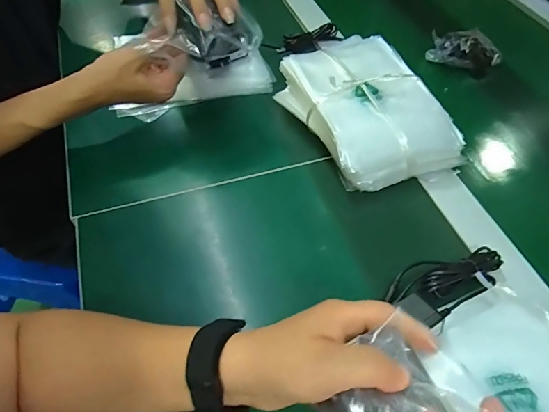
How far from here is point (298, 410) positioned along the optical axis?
45.4 centimetres

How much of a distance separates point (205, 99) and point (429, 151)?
0.315m

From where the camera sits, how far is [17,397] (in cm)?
28.0

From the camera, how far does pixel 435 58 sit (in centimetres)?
64.8

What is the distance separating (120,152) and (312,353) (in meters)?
0.387

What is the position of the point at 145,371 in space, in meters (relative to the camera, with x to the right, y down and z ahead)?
(-0.090, 0.115, 0.273)

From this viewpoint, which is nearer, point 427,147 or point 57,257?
point 427,147

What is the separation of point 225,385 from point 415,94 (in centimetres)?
41.2

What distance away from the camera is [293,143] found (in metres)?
0.510

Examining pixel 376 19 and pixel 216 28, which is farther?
pixel 376 19

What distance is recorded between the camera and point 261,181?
479 millimetres

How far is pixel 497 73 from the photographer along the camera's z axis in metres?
0.672

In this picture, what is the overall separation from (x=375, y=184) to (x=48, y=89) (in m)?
0.382

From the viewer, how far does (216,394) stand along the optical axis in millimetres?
238

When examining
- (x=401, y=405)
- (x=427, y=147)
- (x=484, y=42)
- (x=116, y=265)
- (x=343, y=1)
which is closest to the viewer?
(x=401, y=405)

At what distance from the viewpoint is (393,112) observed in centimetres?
48.0

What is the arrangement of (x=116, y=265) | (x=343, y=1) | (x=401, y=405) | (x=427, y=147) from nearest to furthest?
(x=401, y=405) → (x=116, y=265) → (x=427, y=147) → (x=343, y=1)

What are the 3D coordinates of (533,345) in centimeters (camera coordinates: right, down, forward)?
(22.7, 12.3, 34.3)

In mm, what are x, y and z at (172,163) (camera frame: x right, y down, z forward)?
(-127, -52, 486)

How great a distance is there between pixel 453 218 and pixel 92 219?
1.354 feet

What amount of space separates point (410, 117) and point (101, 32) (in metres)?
0.587

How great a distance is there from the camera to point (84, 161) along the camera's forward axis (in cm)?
48.8
